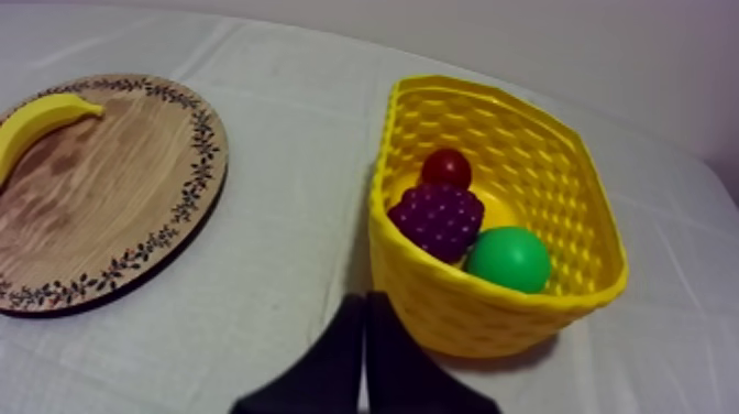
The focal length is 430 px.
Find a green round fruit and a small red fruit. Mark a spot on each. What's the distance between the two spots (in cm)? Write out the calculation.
Green round fruit: pixel (507, 259), depth ≈ 30.9 cm
Small red fruit: pixel (445, 167), depth ≈ 37.4 cm
Offset in the image plane ≈ 8.3 cm
Depth offset = 37.4 − 30.9 = 6.5 cm
Distance = √(offset in the image plane² + depth offset²) = √(8.3² + 6.5²) = 10.5 cm
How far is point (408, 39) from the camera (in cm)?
61.4
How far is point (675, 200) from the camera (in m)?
0.54
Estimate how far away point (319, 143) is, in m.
0.42
